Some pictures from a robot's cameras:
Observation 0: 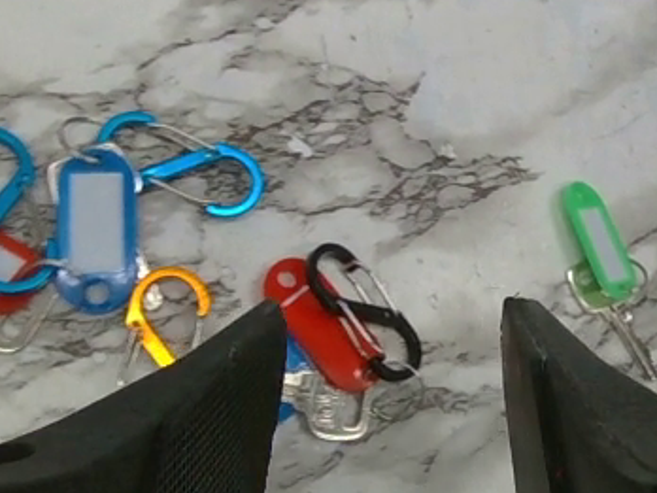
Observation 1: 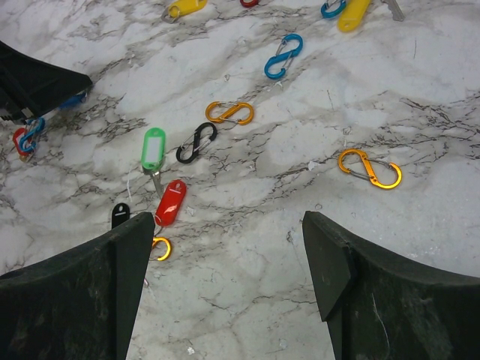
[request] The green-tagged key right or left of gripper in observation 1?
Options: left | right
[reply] left
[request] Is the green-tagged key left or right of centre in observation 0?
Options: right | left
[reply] right
